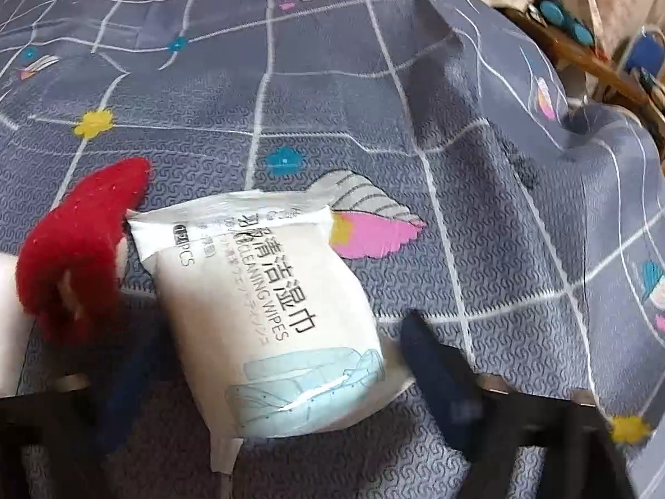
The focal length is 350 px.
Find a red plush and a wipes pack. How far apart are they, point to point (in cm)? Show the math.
Red plush: pixel (78, 252), depth ≈ 9.7 cm
Wipes pack: pixel (268, 308), depth ≈ 10.9 cm
Offset across the image ≈ 6.4 cm
Depth offset = 10.9 − 9.7 = 1.2 cm
Total distance = √(offset across the image² + depth offset²) = √(6.4² + 1.2²) = 6.5 cm
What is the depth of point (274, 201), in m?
0.143
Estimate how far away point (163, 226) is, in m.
0.136
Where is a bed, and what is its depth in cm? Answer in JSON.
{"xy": [341, 95], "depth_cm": 23.2}
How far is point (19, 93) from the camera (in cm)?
19.0
